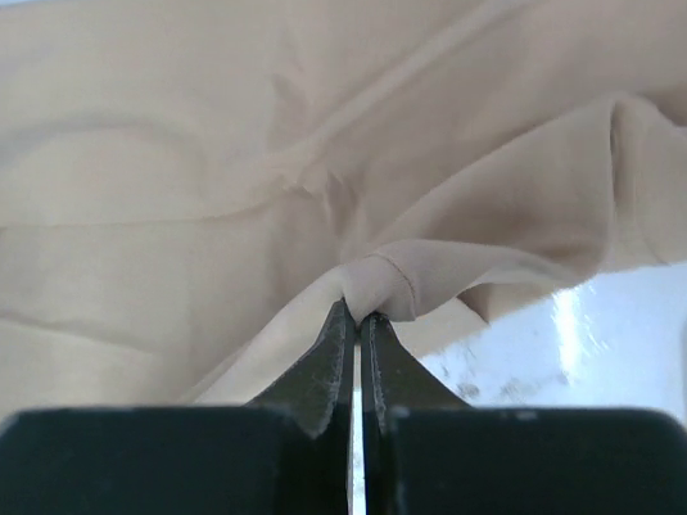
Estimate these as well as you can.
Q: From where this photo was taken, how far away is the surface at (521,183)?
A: 21.1 cm.
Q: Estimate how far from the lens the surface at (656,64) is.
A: 20.2 cm.
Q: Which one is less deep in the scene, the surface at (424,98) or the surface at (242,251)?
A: The surface at (424,98).
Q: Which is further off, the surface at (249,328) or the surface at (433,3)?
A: The surface at (249,328).
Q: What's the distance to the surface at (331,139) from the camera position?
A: 26.2 cm.
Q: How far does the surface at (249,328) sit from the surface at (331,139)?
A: 12.0 cm.
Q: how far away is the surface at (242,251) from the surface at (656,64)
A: 22.4 cm.
